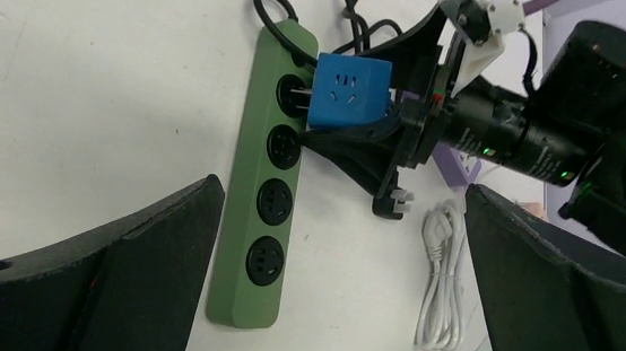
If the robot moves its gripper to the right, does the gripper move toward the green power strip at (244, 292)? Format: JSON Answer: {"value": false}
Going by the photo, to move the blue plug at (350, 93) to where the green power strip at (244, 292) is, would you go right or left? Format: JSON Answer: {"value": "left"}
Is a 8 centimetres forward movement of the gripper going to overshoot the green power strip at (244, 292) with the fingertips? Format: JSON Answer: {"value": true}
which way does the blue plug at (350, 93) move in the image to get to the green power strip at (244, 292), up or down? Format: JSON Answer: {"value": "down"}
